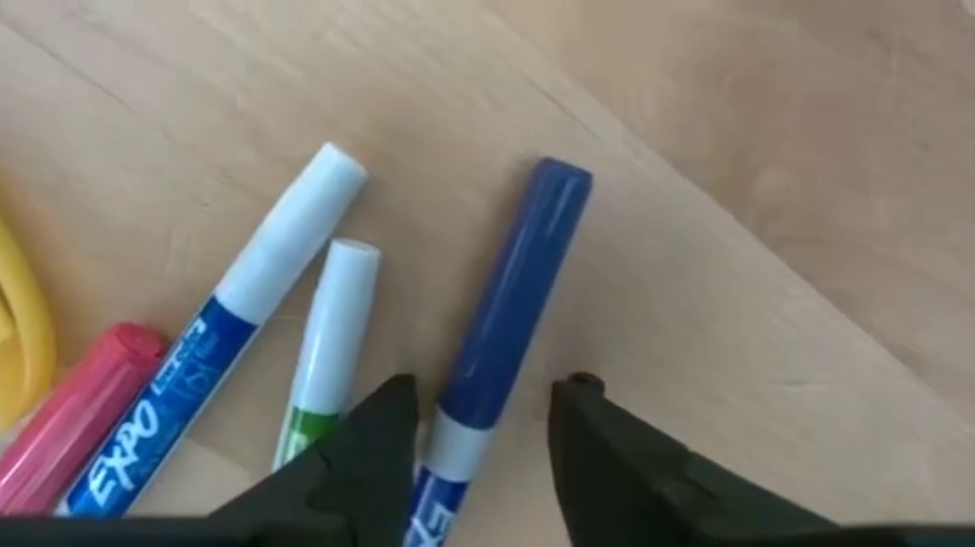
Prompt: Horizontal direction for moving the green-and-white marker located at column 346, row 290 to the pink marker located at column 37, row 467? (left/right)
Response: left

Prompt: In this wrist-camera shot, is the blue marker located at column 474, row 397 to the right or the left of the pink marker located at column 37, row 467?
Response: right

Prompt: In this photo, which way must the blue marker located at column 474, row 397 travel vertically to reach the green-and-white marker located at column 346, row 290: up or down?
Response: up

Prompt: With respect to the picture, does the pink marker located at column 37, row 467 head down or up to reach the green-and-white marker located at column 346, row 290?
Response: up

